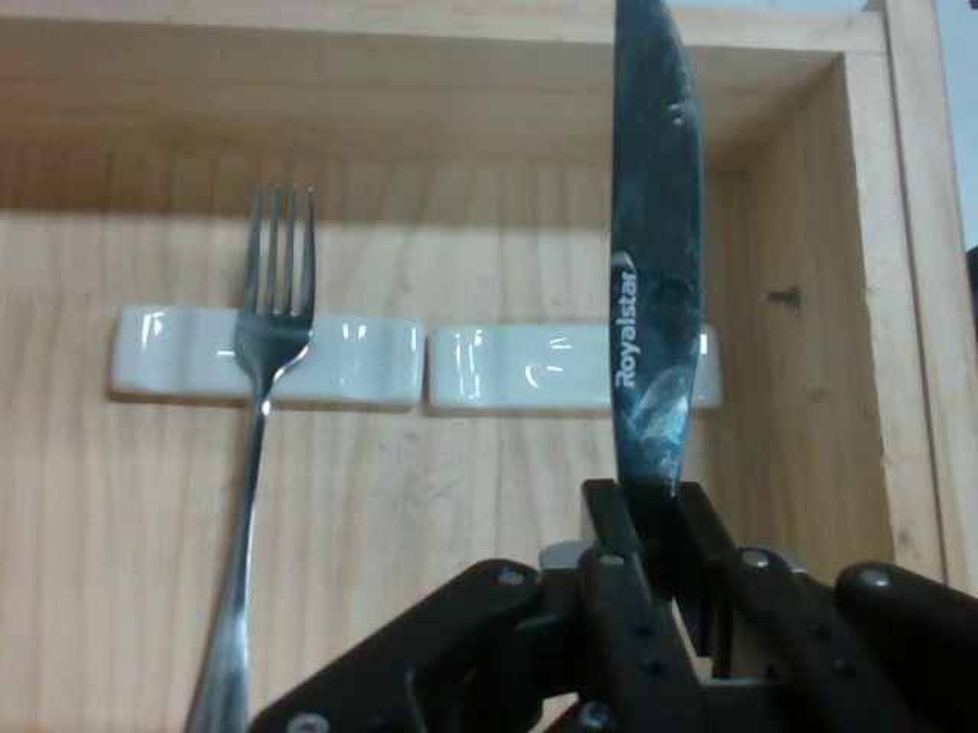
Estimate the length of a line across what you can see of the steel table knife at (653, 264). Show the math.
True size ≈ 1.7 cm
Edges: (612, 264), (703, 264)
Apparent size = 703 - 612 = 91 px
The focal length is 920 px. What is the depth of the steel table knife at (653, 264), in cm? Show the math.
Distance from the camera = focal length × true size / apparent size = 920 × 1.7 / 91 = 17.2 cm
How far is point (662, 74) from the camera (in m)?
0.169
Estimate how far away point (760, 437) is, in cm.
36.3
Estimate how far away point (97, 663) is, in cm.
33.0
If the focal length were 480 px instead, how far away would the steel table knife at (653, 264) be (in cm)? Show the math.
Distance from the camera = focal length × true size / apparent size = 480 × 1.7 / 91 = 9.0 cm
